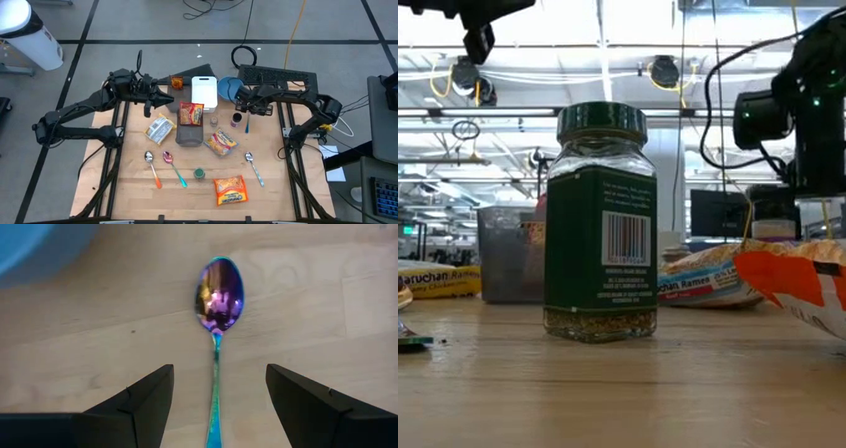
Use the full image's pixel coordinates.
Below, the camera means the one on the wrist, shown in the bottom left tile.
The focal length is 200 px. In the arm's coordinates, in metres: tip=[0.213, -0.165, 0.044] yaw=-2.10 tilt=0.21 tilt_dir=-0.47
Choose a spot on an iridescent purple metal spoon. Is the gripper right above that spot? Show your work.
Iridescent purple metal spoon: pixel (217, 305)
Where the gripper would land: (214, 351)
Offset right in the picture: about 0.002 m
Offset up in the picture: about 0.036 m
Picture right, in the arm's axes = (cos(yaw), sin(yaw)) = (cos(-2.10), sin(-2.10)) = (-0.505, -0.863)
Picture up, in the arm's axes = (-sin(yaw), cos(yaw)) = (0.863, -0.505)
Move = offset right * picture right + offset up * picture up = 0.002 * (-0.505, -0.863) + 0.036 * (0.863, -0.505) = (0.030, -0.020) m
Goal = tip + move = (0.213, -0.165) + (0.030, -0.020) = (0.243, -0.185) m
Length of the move = sqrt(0.030^2 + (-0.020)^2) = 0.036 m
Lined up (within 0.02 m)? 0.036 >= 0.02, so no
